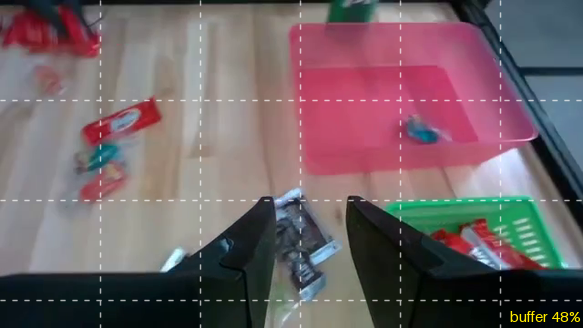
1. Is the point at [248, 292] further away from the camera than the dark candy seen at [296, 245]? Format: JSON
{"value": false}
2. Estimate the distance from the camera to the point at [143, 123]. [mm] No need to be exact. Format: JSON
{"value_mm": 351}
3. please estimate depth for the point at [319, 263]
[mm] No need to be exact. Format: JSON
{"value_mm": 298}
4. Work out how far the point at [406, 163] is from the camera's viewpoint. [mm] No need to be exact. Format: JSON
{"value_mm": 337}
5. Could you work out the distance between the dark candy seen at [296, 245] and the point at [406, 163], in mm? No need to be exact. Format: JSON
{"value_mm": 156}
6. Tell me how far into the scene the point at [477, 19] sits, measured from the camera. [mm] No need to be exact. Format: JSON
{"value_mm": 479}
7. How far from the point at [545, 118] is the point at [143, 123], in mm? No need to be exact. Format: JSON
{"value_mm": 519}
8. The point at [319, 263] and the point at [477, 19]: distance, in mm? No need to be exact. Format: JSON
{"value_mm": 471}
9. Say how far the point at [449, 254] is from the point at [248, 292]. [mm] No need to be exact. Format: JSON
{"value_mm": 44}
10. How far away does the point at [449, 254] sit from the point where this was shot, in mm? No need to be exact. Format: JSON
{"value_mm": 65}
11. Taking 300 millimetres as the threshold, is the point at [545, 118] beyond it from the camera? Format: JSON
{"value": true}
